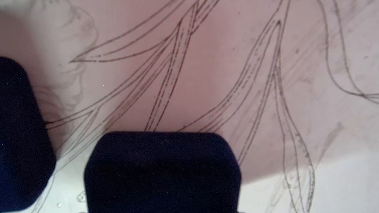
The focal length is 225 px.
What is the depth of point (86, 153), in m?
0.103
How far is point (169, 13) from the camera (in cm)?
8.3
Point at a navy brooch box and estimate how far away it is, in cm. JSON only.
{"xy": [160, 180], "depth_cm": 8.1}
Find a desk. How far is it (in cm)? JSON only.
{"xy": [332, 146], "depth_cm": 10.1}
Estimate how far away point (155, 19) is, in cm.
8.3
